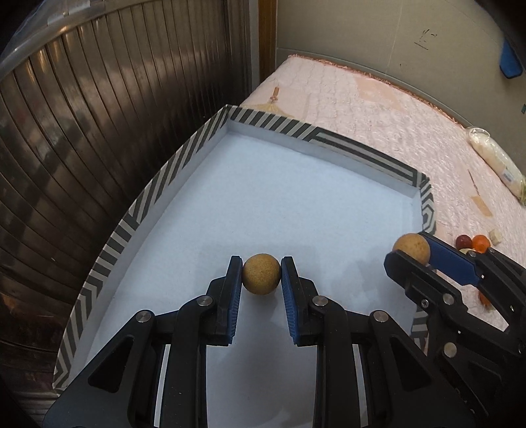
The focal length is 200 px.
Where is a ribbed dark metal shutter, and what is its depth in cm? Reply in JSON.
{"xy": [99, 115], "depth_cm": 17.1}
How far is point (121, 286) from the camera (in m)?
0.128
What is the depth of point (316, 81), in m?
0.315
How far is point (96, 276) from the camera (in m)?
0.103
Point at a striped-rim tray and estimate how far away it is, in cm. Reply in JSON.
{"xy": [155, 184], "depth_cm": 14.0}
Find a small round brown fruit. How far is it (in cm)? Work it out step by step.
Location: (261, 274)
Opposite edges: (261, 253), (261, 295)
Size in the image = 295 - 253 = 42 px
Actual size ≈ 2.4 cm
Distance = focal length × actual size / size in the image = 200 × 2.4 / 42 = 11.4 cm
